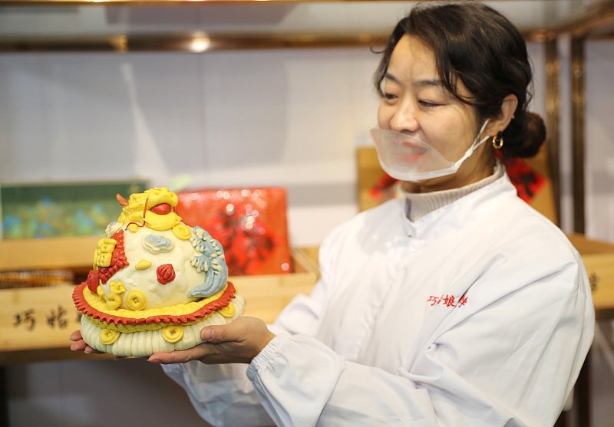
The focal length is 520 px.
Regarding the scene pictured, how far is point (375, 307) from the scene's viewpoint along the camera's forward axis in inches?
41.8

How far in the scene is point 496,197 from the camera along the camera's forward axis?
104 cm

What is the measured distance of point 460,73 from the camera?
3.12 feet

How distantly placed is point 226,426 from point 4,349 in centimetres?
62

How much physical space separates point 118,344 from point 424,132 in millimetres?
654

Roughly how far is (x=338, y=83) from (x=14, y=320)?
1.24 m

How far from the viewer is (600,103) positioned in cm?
194

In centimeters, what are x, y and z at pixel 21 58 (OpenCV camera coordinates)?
(-93, -51, 170)

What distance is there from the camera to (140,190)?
1.73 meters

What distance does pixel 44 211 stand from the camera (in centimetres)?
168

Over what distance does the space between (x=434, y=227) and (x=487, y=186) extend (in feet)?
0.43

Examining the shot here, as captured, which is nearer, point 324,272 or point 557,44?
point 324,272

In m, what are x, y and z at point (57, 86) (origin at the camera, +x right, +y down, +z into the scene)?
(-0.83, -0.42, 1.72)

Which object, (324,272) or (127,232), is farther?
(324,272)

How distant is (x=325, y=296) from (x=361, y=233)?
175 mm

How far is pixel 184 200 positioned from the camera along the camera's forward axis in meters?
1.61

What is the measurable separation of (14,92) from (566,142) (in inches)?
76.9

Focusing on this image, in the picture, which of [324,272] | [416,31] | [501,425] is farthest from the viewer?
[324,272]

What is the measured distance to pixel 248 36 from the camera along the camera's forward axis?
175 cm

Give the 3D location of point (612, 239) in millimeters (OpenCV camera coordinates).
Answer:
(1181, 101, 2006)

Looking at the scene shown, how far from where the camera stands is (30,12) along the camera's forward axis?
4.63 feet

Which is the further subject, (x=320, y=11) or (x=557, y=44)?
(x=557, y=44)

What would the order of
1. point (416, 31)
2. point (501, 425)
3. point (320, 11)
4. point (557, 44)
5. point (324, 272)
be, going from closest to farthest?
point (501, 425) < point (416, 31) < point (324, 272) < point (320, 11) < point (557, 44)
